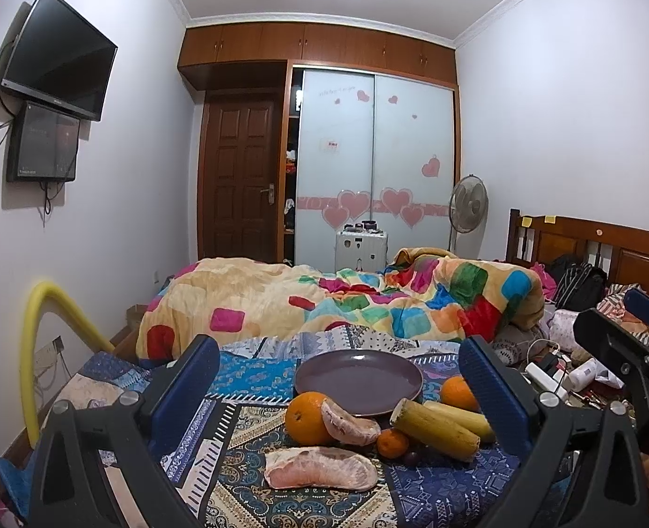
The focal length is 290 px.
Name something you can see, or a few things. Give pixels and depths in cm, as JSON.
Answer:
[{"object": "purple plate", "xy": [358, 382], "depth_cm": 42.2}, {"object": "small mandarin", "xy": [392, 443], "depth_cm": 25.9}]

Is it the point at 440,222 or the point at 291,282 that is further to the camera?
the point at 440,222

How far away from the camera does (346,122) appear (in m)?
2.156

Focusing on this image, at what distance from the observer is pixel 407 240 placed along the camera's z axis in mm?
2356

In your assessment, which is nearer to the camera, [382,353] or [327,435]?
[327,435]

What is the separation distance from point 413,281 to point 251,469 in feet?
3.377

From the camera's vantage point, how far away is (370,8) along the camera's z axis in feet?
5.511

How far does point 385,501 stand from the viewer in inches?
7.88

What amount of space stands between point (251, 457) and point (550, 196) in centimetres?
180.5

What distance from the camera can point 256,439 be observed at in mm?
298

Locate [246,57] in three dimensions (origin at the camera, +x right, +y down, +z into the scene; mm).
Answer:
(-685, -1727, 1912)

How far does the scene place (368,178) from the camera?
7.397 feet

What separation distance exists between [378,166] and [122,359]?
2.188 metres

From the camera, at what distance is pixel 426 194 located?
7.562ft

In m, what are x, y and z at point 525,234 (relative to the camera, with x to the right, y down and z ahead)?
(1.265, -0.178, 1.491)

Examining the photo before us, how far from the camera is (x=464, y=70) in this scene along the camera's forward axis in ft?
6.397

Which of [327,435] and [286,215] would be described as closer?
[327,435]

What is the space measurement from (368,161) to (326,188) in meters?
0.413
